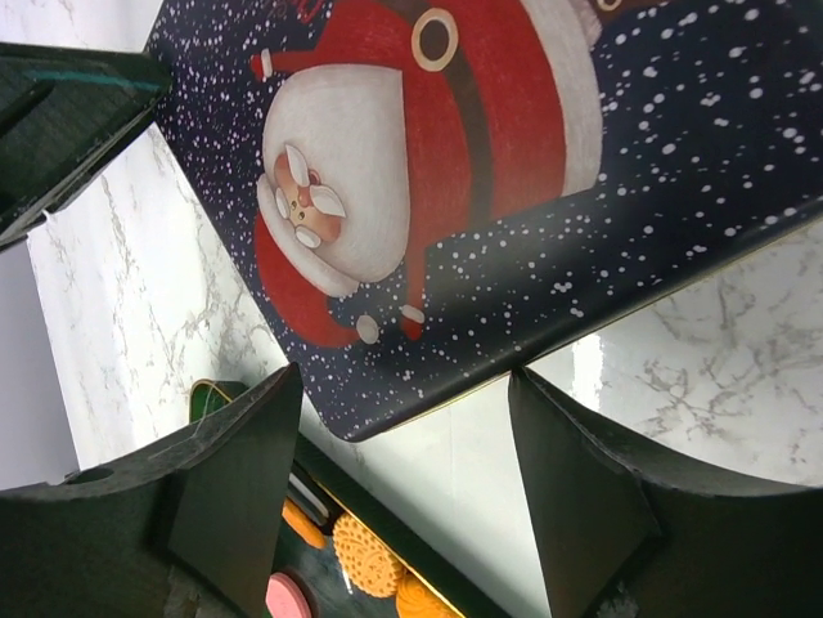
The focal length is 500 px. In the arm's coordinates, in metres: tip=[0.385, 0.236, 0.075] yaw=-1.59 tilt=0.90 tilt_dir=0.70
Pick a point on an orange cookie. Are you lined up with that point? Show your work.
Orange cookie: at (373, 567)
Going straight down, the gripper lands at: (402, 380)
Gap right in the picture ≈ -0.064 m
Gap up in the picture ≈ -0.134 m
Picture right, in the arm's axes = (cos(yaw), sin(yaw)) = (cos(-1.59), sin(-1.59)) = (-0.019, -1.000)
Picture up, in the arm's axes = (-sin(yaw), cos(yaw)) = (1.000, -0.019)
Move = gap right × picture right + gap up × picture up = -0.064 × (-0.019, -1.000) + (-0.134) × (1.000, -0.019) = (-0.133, 0.067) m
Target = tip + move = (0.385, 0.236) + (-0.133, 0.067) = (0.252, 0.303) m
Distance to move = √((-0.133)² + 0.067²) = 0.149 m
Lined up (within 0.02 m)? 0.149 ≥ 0.02, so no
